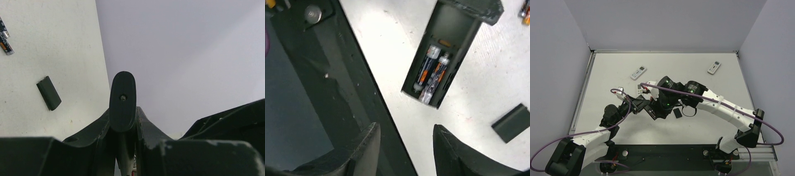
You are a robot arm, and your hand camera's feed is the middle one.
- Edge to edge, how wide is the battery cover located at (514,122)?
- Maybe 38 mm.
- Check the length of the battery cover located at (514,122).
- It's 60 mm long.
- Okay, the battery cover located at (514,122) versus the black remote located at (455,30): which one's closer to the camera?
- The black remote is closest.
